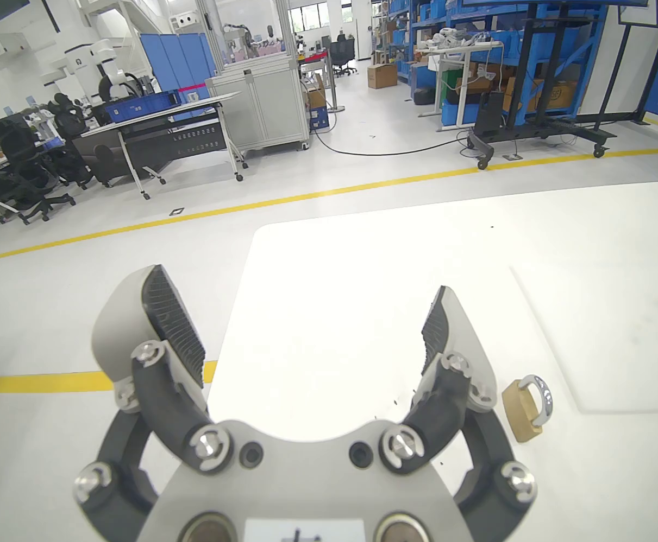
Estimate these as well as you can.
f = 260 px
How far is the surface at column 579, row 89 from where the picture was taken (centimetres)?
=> Maybe 246.9 centimetres.
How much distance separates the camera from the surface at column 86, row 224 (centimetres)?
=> The surface at column 86, row 224 sits about 251.8 centimetres away.
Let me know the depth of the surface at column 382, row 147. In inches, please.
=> The depth is 113.7 inches.
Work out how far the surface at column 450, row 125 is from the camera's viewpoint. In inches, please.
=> Its depth is about 123.2 inches.
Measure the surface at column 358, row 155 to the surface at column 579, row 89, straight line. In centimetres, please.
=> I'd say 226.6 centimetres.
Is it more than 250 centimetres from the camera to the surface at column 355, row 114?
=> Yep
